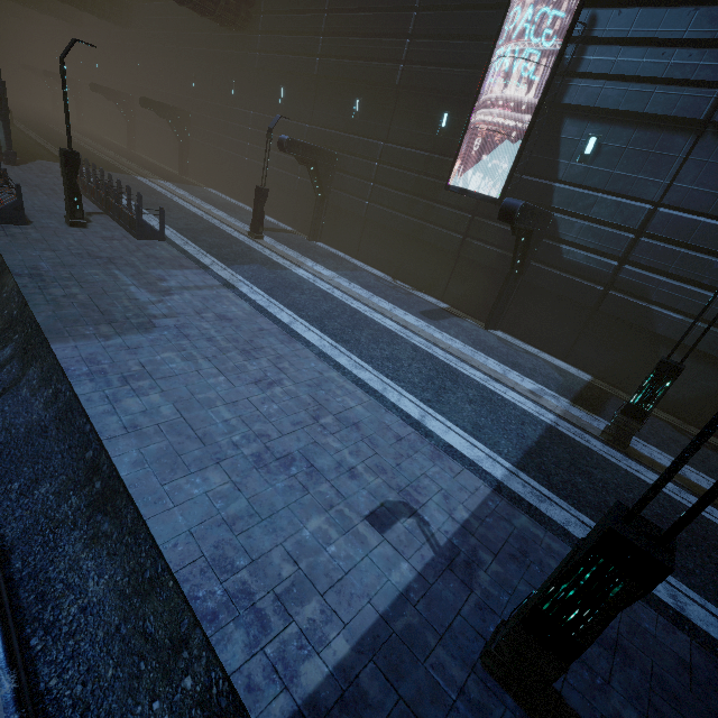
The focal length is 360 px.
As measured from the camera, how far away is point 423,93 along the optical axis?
16.3 m

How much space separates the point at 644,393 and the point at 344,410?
7583mm

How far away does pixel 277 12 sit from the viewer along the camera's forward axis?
21.1 meters

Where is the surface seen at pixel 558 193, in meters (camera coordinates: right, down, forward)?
(7.40, -6.15, 13.34)

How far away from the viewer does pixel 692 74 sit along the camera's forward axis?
10.6 meters

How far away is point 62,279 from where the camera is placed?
941cm

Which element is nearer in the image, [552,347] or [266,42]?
[552,347]

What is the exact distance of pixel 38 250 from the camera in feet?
34.7

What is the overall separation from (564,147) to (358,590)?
1562 centimetres

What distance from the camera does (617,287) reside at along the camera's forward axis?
12.7 metres

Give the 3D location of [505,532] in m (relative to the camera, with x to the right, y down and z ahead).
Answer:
(2.41, 2.86, 5.91)

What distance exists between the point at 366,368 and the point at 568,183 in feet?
35.9

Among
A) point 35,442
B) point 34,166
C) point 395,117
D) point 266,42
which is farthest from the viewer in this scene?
point 266,42

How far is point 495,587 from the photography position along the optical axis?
16.4 ft

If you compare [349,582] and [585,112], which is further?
[585,112]

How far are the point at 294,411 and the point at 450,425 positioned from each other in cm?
358

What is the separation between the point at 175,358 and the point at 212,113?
91.4 feet

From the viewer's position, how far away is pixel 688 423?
12.2 meters

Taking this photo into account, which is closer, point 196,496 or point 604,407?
point 196,496

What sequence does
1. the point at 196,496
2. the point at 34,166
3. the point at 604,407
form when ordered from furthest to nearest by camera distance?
the point at 34,166 > the point at 604,407 > the point at 196,496

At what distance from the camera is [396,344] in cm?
1145

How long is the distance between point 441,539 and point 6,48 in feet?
281

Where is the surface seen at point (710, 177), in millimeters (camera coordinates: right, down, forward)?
(10623, -5473, 10844)
